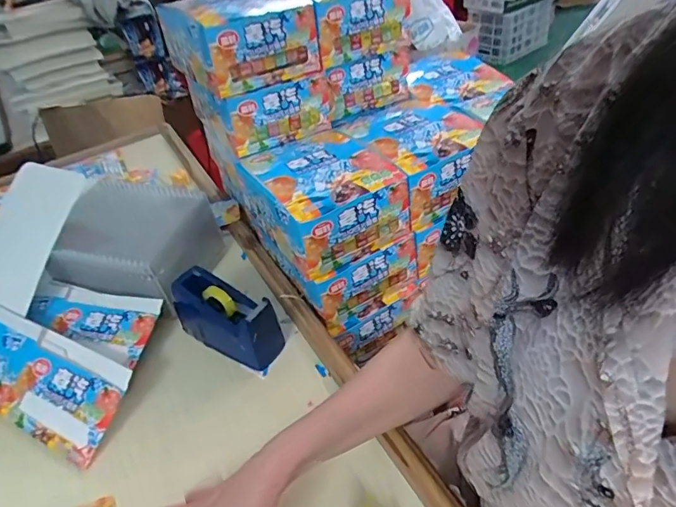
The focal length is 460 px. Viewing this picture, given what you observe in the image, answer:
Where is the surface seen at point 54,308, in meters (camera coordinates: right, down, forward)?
(-0.378, 0.073, 0.615)

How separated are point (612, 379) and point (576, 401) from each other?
0.052 meters

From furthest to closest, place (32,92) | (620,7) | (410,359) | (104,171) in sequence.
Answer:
(32,92) → (620,7) → (104,171) → (410,359)

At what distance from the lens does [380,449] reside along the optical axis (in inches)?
17.52

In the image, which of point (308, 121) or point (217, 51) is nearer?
point (217, 51)

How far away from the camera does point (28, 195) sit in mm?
694

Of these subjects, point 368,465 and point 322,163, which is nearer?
point 368,465

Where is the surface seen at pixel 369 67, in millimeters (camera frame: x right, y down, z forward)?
(46, -277, 686)

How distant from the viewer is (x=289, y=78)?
0.623 meters

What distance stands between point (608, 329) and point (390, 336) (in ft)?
1.639

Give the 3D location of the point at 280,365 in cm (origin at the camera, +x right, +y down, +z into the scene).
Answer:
(-6.9, 13.4, 55.0)

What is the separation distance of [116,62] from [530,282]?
2347 mm

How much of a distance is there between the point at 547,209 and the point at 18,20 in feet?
7.409

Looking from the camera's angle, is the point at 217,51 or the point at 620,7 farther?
the point at 620,7

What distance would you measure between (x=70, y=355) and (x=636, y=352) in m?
0.574

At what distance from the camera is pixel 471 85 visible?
73.6 centimetres

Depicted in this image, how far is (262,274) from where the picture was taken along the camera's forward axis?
683mm

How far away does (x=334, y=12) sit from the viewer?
1.975 ft

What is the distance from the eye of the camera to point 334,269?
57.0 cm

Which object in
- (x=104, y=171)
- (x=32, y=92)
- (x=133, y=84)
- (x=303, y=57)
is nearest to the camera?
(x=303, y=57)

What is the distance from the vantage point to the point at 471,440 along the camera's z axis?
0.403m

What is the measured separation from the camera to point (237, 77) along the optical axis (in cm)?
58.4

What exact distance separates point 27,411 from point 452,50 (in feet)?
7.740
